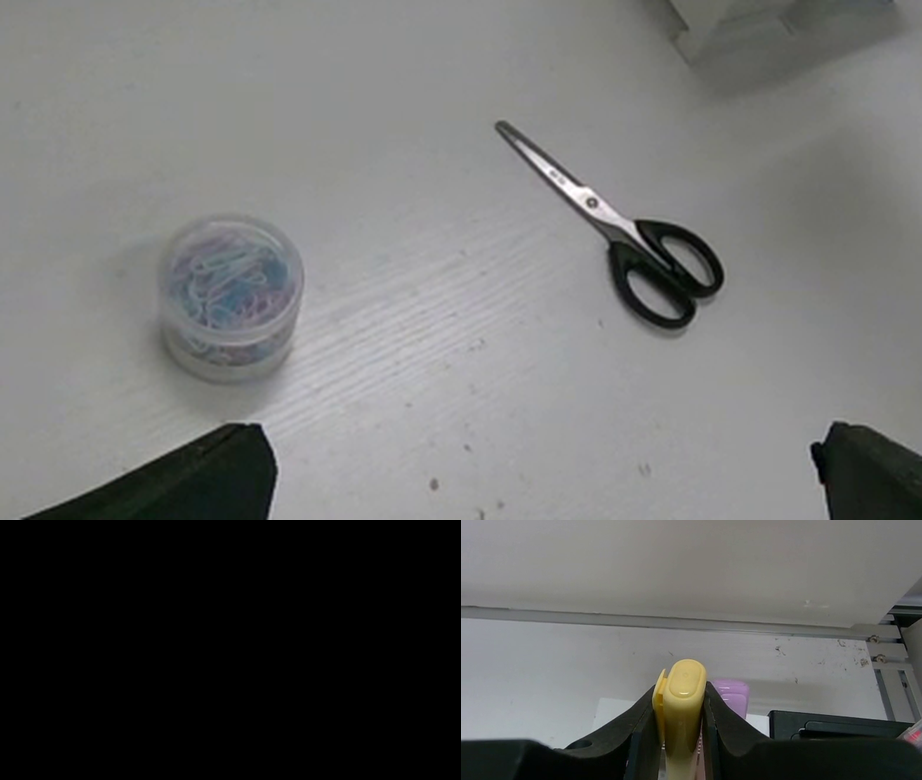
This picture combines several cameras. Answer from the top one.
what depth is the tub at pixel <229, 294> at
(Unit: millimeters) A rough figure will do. ~390 mm
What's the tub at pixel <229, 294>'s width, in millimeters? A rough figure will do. ~58 mm
